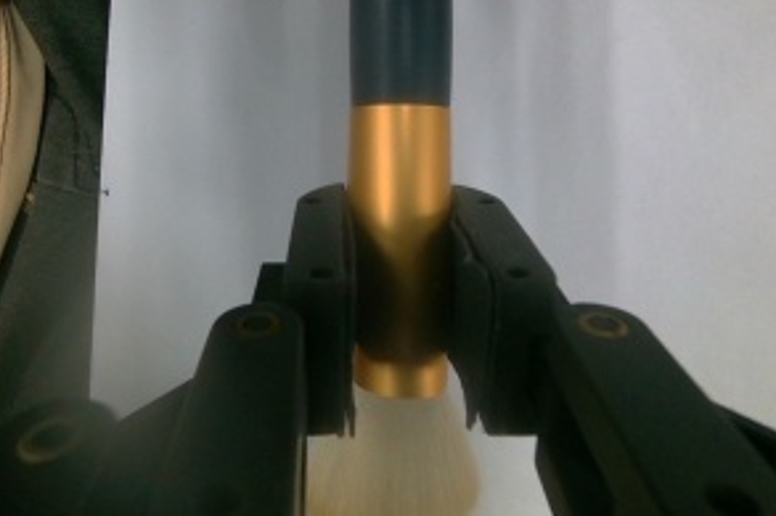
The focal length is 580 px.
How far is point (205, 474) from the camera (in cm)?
4.6
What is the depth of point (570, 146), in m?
0.154
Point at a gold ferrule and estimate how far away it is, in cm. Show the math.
Location: (401, 194)
Opposite edges: (399, 104), (399, 395)
Size in pixels = 395 - 104 = 291 px
Physical size: about 4.1 cm
Depth = focal length * physical size / size in pixels = 580 * 4.1 / 291 = 8.2 cm
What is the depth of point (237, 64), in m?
0.169
